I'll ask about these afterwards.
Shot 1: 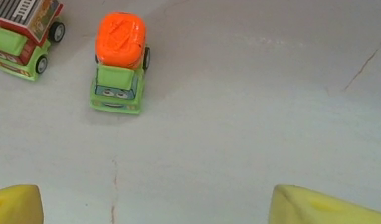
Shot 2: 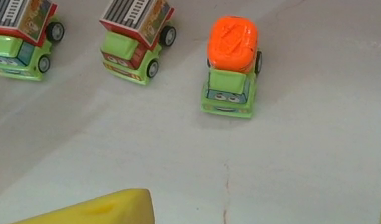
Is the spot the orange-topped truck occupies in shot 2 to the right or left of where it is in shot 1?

Right.

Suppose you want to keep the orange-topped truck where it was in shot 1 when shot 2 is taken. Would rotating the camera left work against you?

Yes.

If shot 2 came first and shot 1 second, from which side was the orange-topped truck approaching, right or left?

Right.

